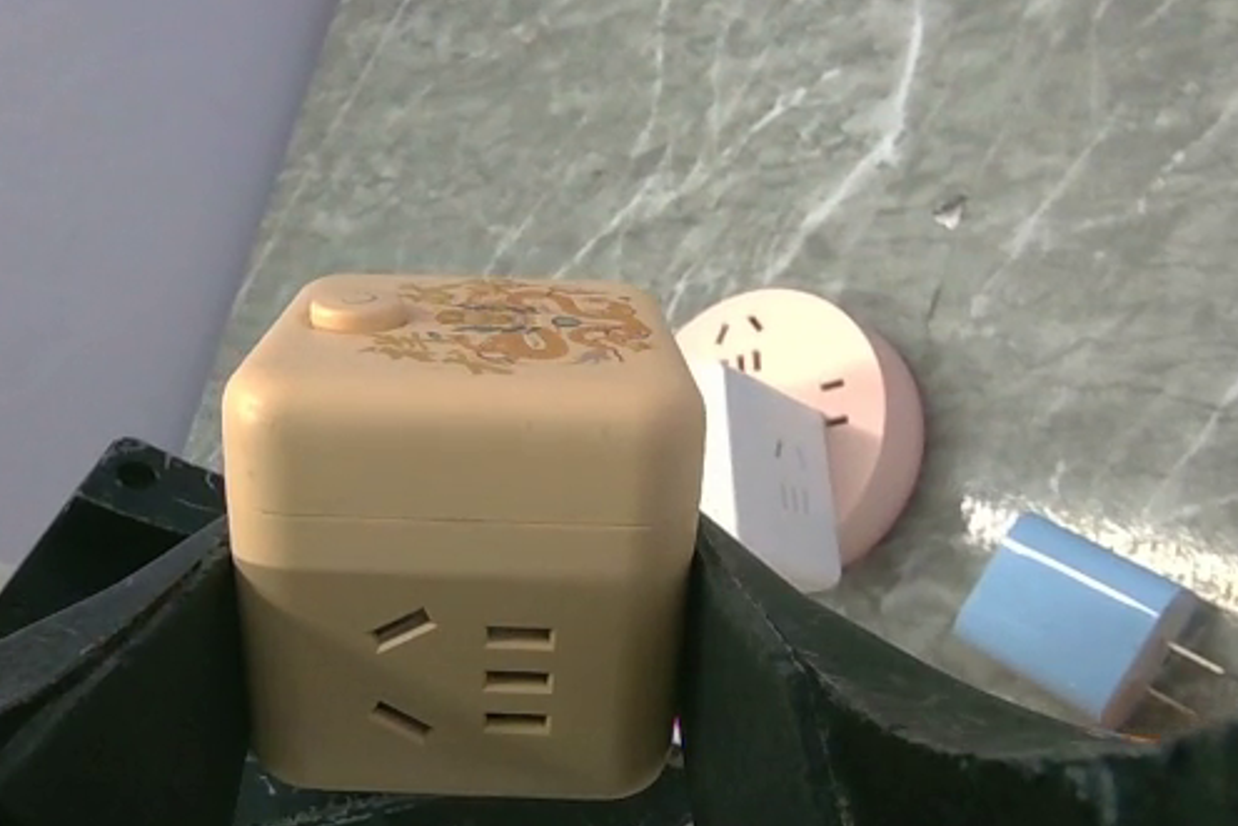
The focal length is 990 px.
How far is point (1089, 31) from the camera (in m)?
0.319
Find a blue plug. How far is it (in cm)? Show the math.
Pixel: (1072, 615)
Endpoints: (1035, 681), (1113, 554)
Apparent span = sqrt((1113 - 1035)^2 + (681 - 554)^2) = 149 px
Physical span: about 3.9 cm
Depth = focal length * physical span / apparent span = 990 * 3.9 / 149 = 25.9 cm
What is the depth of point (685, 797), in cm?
14.1
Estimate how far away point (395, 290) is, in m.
0.138
